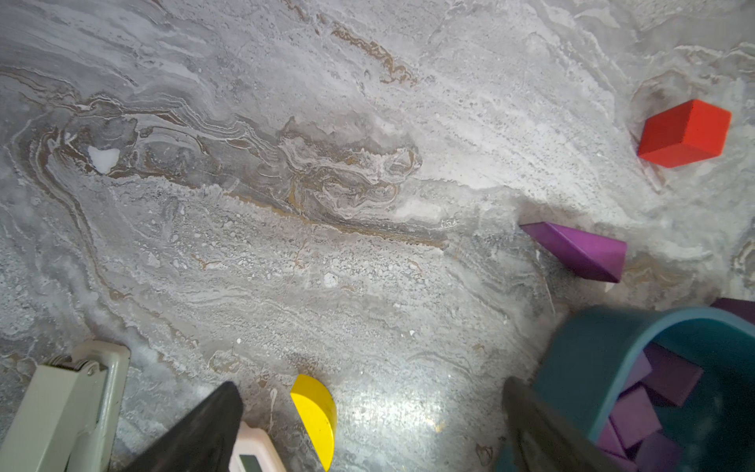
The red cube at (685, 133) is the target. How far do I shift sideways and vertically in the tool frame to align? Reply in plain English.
The sideways and vertical offset from the gripper's axis to the red cube at (685, 133) is 8.2 in to the right and 2.7 in up.
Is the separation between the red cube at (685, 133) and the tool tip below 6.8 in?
no
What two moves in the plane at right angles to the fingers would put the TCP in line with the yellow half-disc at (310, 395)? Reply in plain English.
Roughly 1.5 in to the left and 2.8 in down.
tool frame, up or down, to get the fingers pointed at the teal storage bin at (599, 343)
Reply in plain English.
For pointing at the teal storage bin at (599, 343), the required vertical shift in the end effector's frame is down.
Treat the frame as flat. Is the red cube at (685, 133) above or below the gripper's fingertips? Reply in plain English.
The red cube at (685, 133) appears above the gripper's fingertips in the frame.
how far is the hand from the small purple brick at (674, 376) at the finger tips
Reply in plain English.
My estimate: 8.7 in.
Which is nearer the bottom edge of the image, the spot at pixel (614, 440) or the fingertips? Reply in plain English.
The spot at pixel (614, 440) is closer to the bottom edge than the fingertips.
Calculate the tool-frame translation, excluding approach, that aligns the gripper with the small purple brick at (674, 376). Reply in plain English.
To line the gripper up with the small purple brick at (674, 376) in its own frame, it should move 8.0 in to the right and 2.6 in down.
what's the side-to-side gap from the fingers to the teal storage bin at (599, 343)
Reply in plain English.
5.3 in to the right to line up with the teal storage bin.
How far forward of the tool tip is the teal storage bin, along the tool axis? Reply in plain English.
The teal storage bin: 2.0 in.
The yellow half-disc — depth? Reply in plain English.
I'd say 6.7 in.
